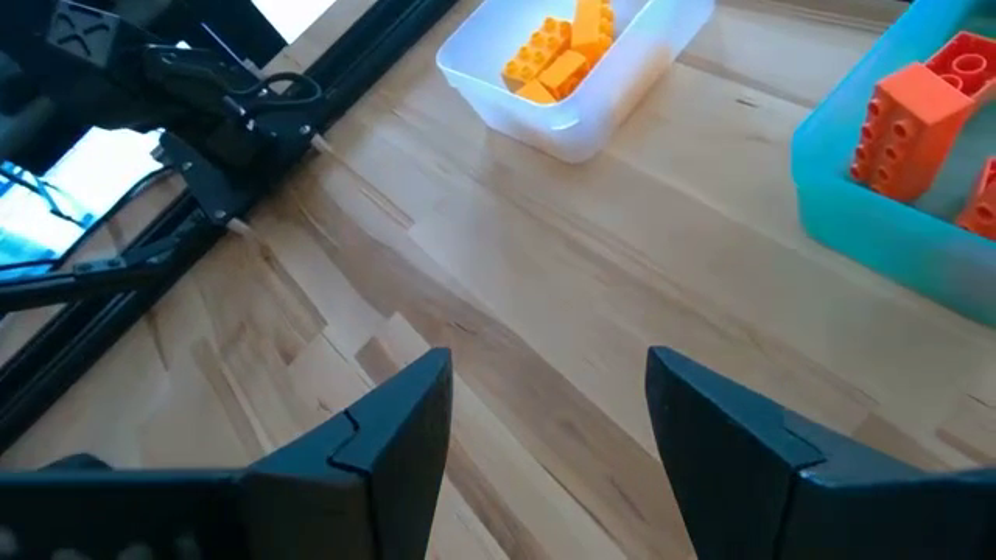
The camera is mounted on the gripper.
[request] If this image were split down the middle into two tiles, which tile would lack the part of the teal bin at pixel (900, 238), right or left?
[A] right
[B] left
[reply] B
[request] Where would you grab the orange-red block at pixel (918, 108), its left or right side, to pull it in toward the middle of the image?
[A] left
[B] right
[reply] A
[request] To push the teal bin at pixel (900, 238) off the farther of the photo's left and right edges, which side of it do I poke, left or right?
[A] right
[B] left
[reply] A
